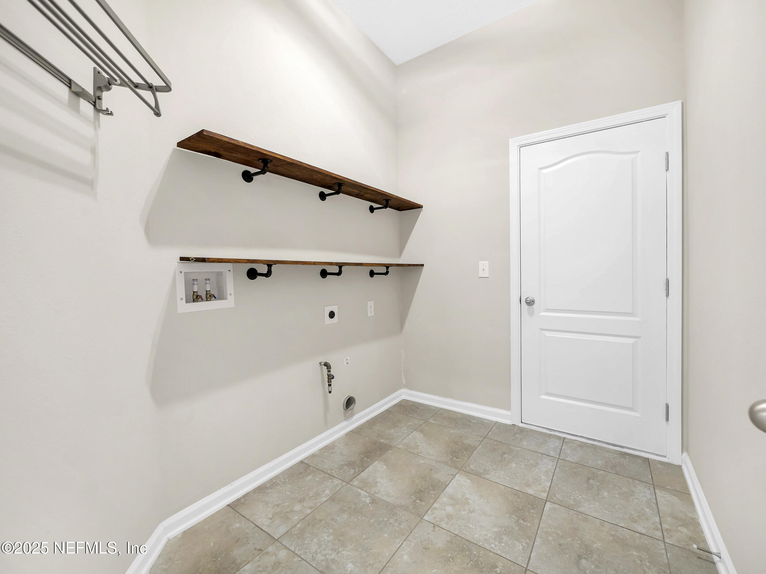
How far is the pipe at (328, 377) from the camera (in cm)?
204.4
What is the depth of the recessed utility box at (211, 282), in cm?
151.6
